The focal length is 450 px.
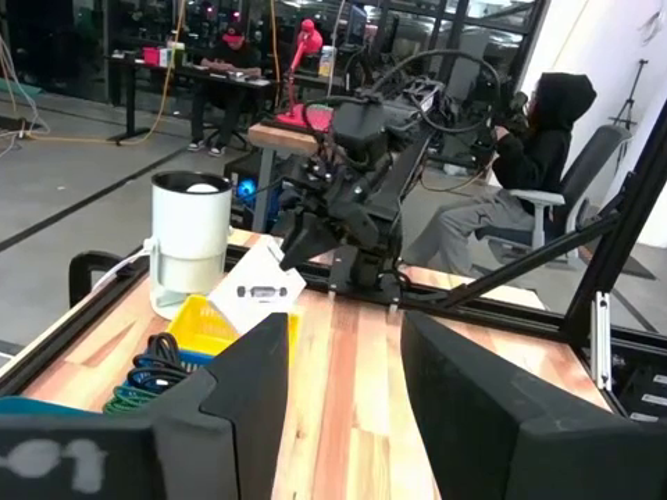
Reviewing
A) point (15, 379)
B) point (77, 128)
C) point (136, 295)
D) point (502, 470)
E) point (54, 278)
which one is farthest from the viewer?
point (77, 128)

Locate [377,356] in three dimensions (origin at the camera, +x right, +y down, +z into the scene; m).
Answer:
(0.062, 0.154, 0.656)

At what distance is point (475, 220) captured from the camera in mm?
2098

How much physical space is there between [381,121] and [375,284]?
332 millimetres

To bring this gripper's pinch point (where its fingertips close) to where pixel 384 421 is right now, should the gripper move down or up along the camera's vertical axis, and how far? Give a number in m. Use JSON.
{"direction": "down", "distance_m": 0.186}

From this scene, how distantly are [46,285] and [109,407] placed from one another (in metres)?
2.062

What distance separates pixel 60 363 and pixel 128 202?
9.692 feet

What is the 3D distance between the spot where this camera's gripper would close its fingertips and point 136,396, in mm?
365

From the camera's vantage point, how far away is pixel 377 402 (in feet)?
1.867

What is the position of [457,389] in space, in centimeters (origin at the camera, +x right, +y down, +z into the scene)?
(2.1, 2.4, 7.7)

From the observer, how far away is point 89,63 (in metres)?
5.031

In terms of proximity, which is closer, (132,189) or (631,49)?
(132,189)

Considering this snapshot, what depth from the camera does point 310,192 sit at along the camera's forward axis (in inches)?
22.31

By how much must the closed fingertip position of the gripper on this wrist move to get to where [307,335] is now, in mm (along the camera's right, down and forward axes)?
(-43, 107, 559)

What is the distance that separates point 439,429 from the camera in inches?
3.35

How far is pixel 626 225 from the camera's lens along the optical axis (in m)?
0.699

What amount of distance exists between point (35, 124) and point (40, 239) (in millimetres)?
2672

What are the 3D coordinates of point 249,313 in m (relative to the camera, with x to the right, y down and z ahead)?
(-0.107, 0.080, 0.566)

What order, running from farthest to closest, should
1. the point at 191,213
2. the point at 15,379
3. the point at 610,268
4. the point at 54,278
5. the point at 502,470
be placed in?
the point at 54,278, the point at 610,268, the point at 191,213, the point at 15,379, the point at 502,470

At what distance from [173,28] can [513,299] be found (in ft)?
15.376

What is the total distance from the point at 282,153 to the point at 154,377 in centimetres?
198.2

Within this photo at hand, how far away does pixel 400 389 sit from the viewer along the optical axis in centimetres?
60.1

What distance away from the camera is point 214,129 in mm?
4889

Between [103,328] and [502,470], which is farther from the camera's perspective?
[103,328]

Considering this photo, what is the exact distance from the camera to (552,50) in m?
4.344

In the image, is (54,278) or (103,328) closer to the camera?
(103,328)

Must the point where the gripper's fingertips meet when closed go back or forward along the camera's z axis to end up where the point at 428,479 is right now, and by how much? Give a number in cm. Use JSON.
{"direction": "forward", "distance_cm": 36.6}
